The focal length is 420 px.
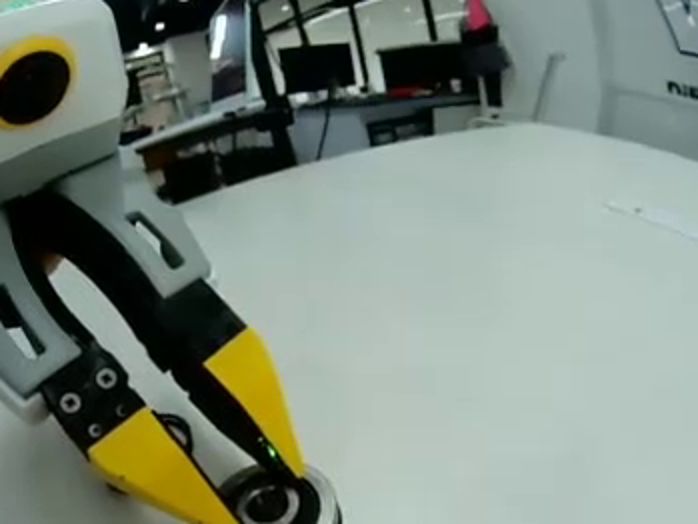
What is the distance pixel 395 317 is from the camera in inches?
9.15

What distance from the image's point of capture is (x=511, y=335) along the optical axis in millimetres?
207

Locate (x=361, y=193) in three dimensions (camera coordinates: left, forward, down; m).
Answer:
(-0.015, 0.474, -0.078)

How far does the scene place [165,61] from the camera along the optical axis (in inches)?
148.58

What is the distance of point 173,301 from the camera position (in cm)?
11.7

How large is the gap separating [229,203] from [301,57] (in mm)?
2074

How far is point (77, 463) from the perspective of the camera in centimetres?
14.3

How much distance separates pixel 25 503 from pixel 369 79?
384.9cm

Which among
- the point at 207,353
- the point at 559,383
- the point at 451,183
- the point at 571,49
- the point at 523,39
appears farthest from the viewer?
the point at 523,39

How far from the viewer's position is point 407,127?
2063mm

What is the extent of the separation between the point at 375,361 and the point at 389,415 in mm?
37

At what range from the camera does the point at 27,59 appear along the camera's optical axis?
74mm

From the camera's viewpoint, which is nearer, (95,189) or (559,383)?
(95,189)

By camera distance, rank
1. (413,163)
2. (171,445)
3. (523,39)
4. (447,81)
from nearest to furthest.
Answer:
1. (171,445)
2. (413,163)
3. (523,39)
4. (447,81)

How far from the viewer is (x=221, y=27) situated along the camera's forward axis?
757 millimetres

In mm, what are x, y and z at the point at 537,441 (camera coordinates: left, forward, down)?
(-76, 143, 65)

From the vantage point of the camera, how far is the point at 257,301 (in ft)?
0.87

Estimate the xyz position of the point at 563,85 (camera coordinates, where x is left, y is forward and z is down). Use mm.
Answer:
(-989, 1626, -818)

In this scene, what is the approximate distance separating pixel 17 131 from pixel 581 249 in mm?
340

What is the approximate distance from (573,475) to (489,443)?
0.04 metres

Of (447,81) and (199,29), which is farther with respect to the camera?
(199,29)

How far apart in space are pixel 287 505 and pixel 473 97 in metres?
2.35
